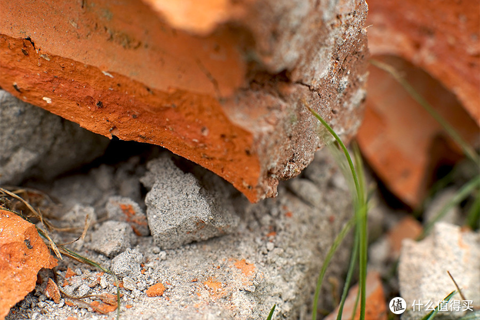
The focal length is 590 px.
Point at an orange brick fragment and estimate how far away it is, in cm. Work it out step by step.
Pixel: (404, 233)
Edge pixels: (390, 246), (416, 220)
Apparent size = sqrt((416 - 390)^2 + (246 - 220)^2) = 37 px
Real size ≈ 1.9 cm
Distance = focal length * real size / apparent size = 590 * 1.9 / 37 = 30.3 cm
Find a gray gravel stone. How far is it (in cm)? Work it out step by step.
Pixel: (185, 207)
Edge pixels: (141, 180), (229, 232)
Apparent size = sqrt((229 - 141)^2 + (232 - 180)^2) = 102 px
Real size ≈ 3.7 cm
Distance = focal length * real size / apparent size = 590 * 3.7 / 102 = 21.4 cm
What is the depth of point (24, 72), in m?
0.215
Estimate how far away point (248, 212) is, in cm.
23.7
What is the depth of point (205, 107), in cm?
18.4
